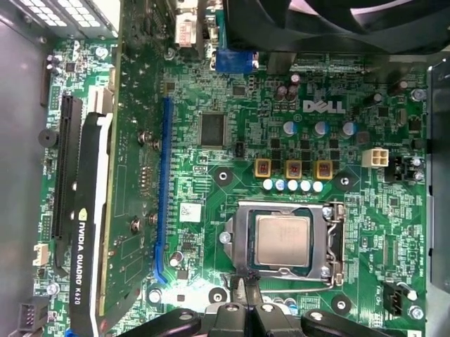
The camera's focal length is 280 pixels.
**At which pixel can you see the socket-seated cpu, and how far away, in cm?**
<282, 239>, 16.7cm

